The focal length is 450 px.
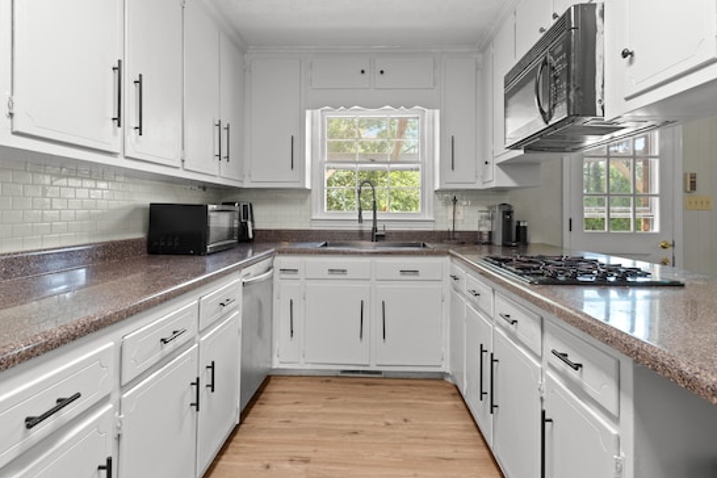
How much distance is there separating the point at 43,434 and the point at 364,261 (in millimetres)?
2301

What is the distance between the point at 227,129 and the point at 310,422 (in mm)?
2014

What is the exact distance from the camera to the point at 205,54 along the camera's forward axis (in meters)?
2.76

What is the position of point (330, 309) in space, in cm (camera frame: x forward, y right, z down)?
(313, -20, 49)

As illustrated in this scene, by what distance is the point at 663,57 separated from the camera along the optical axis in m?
1.36

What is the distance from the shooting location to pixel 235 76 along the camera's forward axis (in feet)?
10.9

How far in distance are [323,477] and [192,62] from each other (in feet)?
7.50

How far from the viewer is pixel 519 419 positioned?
1.69 meters

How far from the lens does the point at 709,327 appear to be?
968 millimetres

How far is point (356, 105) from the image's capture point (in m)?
3.56

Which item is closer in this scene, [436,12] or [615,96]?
[615,96]

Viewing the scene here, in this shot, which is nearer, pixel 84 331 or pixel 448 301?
pixel 84 331

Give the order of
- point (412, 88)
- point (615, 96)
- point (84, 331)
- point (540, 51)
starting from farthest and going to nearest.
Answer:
point (412, 88), point (540, 51), point (615, 96), point (84, 331)

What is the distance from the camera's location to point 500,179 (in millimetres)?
3242

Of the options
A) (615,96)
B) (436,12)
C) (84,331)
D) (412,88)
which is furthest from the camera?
(412,88)

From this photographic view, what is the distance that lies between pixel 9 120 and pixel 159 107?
3.11 ft

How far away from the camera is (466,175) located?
3.50 meters

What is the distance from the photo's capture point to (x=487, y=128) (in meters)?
3.39

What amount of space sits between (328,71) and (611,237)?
102 inches

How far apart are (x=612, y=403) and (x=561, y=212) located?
9.17 feet

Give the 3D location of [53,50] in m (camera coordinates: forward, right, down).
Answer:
(1.44, -0.99, -0.61)

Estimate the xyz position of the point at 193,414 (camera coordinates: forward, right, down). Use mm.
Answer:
(1734, -629, 669)
